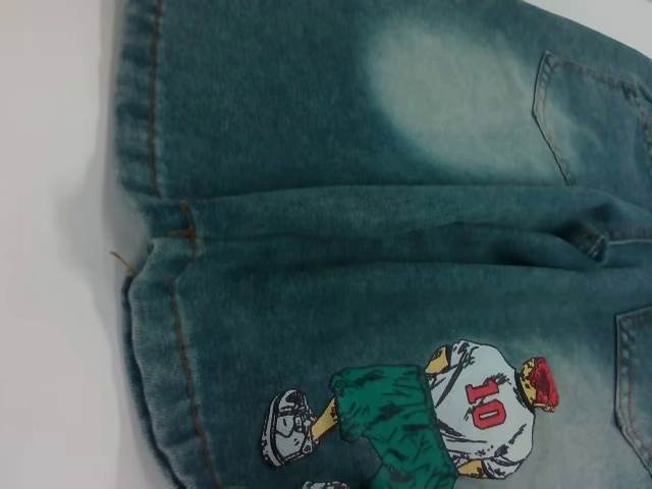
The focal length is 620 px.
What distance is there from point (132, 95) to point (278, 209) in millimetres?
71

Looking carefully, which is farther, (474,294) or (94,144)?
(474,294)

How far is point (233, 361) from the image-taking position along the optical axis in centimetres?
21.7

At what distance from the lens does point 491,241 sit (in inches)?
11.74

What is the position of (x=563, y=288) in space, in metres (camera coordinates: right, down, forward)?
(0.122, 0.021, 0.312)

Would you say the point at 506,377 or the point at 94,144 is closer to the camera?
the point at 94,144

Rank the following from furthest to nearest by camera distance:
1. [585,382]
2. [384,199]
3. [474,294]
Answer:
[585,382] > [474,294] > [384,199]

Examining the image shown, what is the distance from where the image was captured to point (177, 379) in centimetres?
20.4

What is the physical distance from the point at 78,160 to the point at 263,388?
10.2 centimetres

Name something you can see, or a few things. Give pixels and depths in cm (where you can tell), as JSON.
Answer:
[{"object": "leg hems", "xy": [152, 256], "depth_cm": 19.7}, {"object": "loose thread", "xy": [123, 262]}]

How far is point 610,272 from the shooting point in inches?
13.01

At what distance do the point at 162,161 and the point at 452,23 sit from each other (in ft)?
0.710

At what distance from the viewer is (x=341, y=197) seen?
0.790 feet

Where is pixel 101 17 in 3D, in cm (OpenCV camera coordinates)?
(-8.4, -8.8, 24.0)

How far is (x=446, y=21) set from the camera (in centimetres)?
36.3

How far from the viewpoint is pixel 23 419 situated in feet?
0.593

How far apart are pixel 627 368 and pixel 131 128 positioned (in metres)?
0.287

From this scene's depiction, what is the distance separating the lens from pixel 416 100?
0.327 metres
